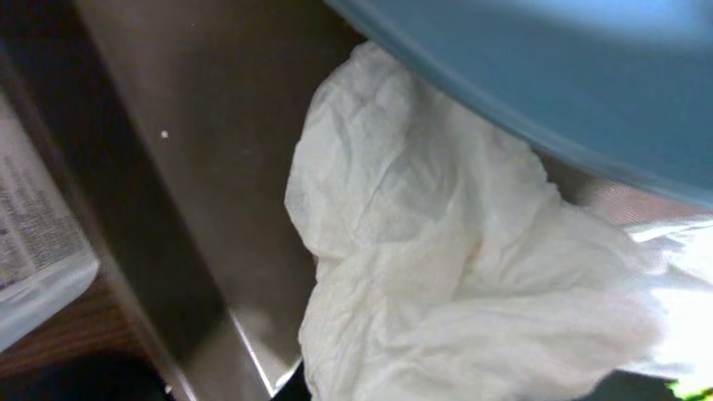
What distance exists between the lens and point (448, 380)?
0.062 meters

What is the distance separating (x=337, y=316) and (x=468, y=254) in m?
0.029

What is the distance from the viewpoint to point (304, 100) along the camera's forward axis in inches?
3.49

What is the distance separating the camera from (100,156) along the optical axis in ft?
0.281

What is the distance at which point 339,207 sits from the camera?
0.075 meters

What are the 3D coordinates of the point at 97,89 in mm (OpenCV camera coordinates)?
(-63, -27, 87)

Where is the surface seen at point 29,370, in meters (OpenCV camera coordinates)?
(-0.103, 0.053, 0.112)

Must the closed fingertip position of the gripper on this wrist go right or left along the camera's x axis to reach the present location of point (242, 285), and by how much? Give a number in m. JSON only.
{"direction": "left", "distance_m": 0.032}

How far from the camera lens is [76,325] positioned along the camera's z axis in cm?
10.7

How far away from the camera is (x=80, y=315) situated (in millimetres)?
106

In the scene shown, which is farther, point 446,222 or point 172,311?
point 172,311

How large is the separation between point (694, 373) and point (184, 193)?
0.435ft

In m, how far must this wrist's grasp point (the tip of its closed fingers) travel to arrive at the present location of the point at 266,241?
0.033

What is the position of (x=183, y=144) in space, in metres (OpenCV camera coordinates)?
(-0.045, -0.015, 0.092)

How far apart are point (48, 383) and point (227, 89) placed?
0.331ft

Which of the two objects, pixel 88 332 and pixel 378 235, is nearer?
pixel 378 235

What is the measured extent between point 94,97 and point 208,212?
0.038 metres

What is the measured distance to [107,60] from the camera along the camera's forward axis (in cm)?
8.7

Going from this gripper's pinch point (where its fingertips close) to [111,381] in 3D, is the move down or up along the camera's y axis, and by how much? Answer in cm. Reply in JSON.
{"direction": "down", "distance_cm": 1.9}

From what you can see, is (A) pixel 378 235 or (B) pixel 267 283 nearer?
(A) pixel 378 235

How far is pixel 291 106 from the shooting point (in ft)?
0.292

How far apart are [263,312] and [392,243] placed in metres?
0.053

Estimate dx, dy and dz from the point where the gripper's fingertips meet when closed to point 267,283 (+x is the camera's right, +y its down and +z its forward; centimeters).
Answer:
(-2.5, -1.1, 0.6)

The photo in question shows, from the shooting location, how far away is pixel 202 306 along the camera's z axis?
10.0 centimetres

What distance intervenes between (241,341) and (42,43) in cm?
8.9
